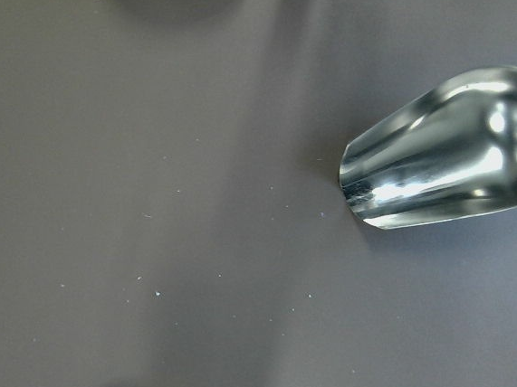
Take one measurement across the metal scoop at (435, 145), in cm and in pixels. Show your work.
True size ≈ 9.1 cm
Endpoints: (427, 93), (448, 220)
Size in the image = √((448 − 427)² + (220 − 93)²) = 129 px
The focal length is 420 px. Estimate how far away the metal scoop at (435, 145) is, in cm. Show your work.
Distance = focal length × true size / size in the image = 420 × 9.1 / 129 = 29.6 cm
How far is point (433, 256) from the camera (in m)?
0.31
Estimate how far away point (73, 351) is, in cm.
33.1
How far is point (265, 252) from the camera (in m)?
0.32
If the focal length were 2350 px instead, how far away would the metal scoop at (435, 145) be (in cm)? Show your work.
Distance = focal length × true size / size in the image = 2350 × 9.1 / 129 = 165.8 cm
